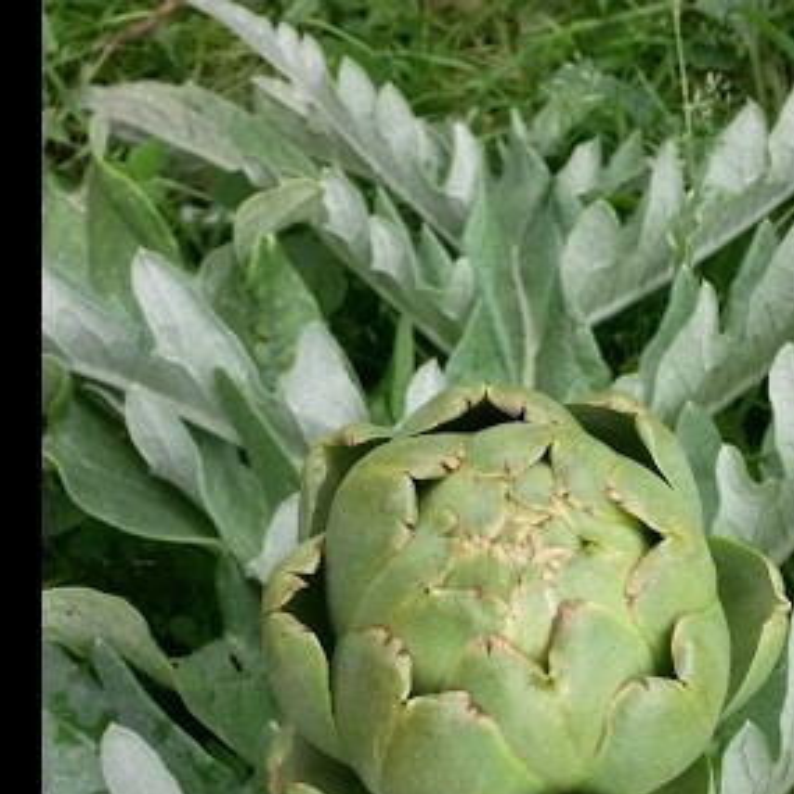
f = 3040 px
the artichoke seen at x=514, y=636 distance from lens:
61.7 cm.
